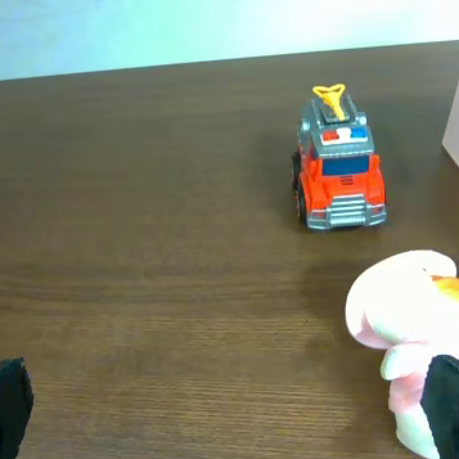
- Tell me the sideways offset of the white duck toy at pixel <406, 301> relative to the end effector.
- right: 0.091 m
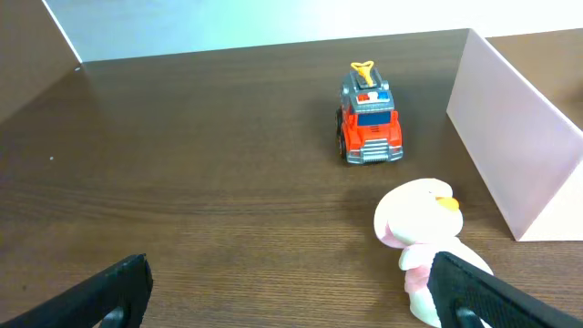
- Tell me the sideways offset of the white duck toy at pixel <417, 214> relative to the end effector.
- right: 0.091 m
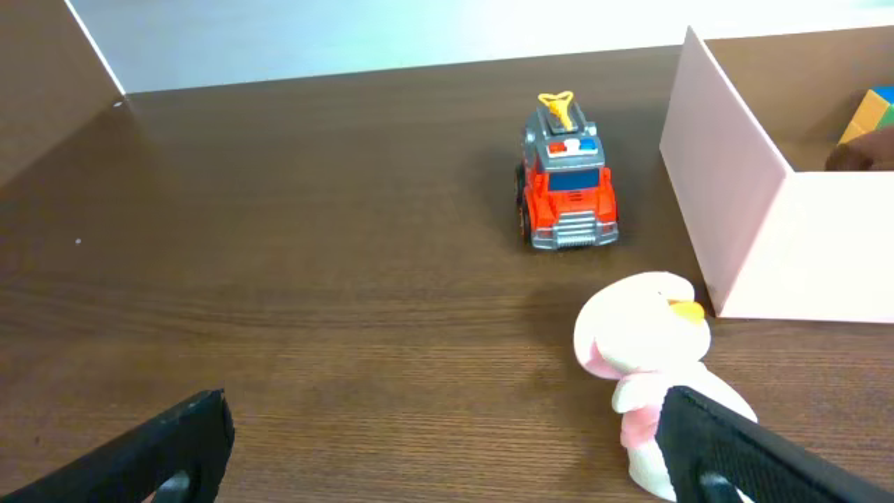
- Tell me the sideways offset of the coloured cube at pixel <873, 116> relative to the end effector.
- right: 0.299 m
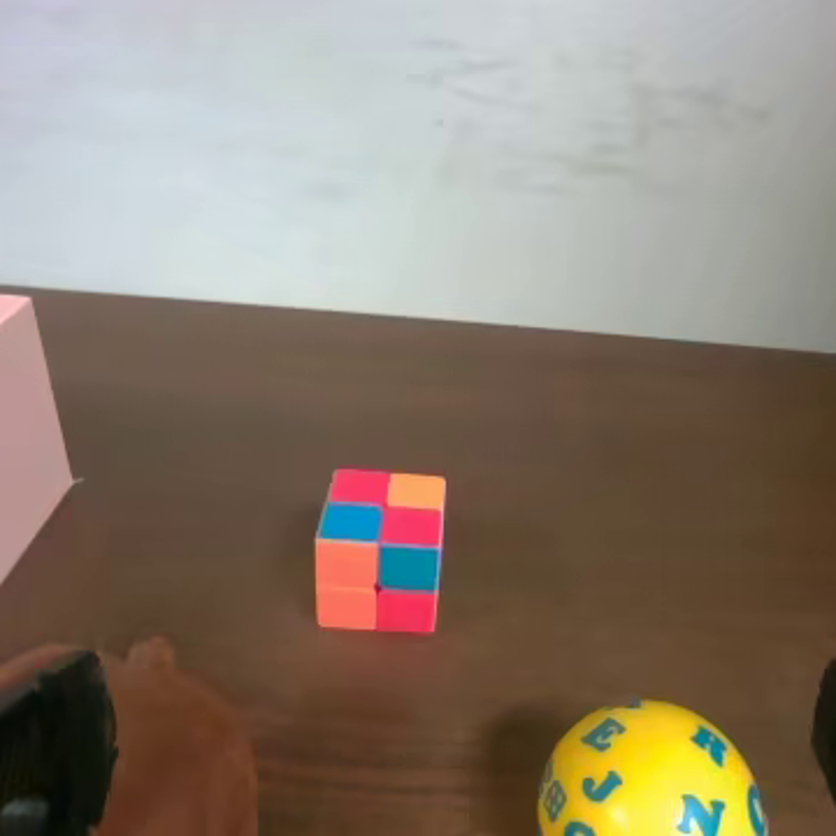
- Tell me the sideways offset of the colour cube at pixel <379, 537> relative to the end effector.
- left: 0.039 m
